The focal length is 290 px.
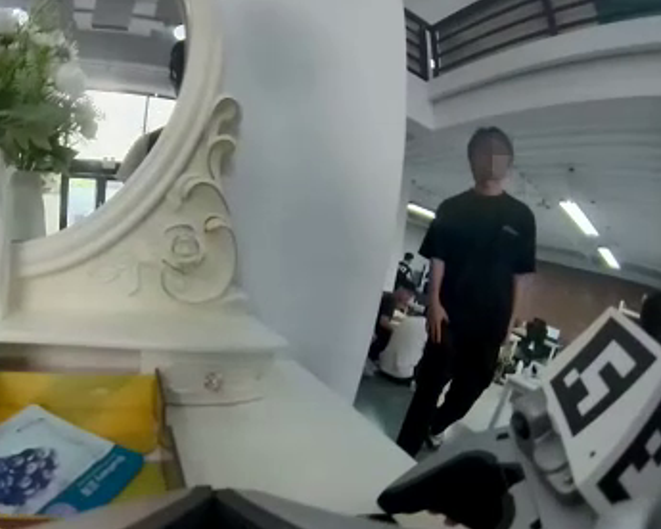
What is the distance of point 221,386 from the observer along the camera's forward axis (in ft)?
0.978

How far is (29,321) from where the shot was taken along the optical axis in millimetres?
212

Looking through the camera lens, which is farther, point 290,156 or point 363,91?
point 363,91

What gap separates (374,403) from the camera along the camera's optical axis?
2.351m

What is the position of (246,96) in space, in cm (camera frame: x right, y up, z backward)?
(-11.9, 28.6, -46.6)

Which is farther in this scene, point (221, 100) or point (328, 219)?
point (328, 219)

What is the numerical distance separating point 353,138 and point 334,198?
0.126 meters

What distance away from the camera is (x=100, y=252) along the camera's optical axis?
0.304 metres

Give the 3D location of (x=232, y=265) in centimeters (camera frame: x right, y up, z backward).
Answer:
(-14.1, 0.2, -41.7)

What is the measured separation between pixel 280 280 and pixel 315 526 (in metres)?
0.470

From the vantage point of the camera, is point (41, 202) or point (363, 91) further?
point (363, 91)

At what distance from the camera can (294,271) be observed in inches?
21.11

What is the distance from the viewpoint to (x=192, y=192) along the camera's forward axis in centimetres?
37.6

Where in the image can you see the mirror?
(58,106)

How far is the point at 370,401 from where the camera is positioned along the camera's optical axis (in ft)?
7.780

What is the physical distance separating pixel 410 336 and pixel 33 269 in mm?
3136

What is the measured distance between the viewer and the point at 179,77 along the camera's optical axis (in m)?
0.386

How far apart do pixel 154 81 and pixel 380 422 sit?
2326 mm
